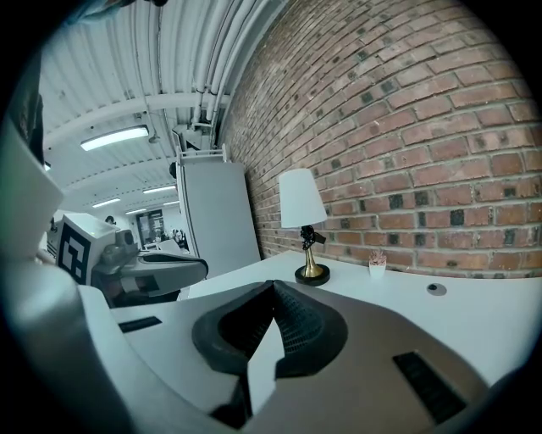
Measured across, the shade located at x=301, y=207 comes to 0.4 ft.
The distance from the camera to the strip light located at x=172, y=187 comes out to 10.2 ft.
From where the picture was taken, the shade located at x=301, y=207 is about 1.2 ft away.
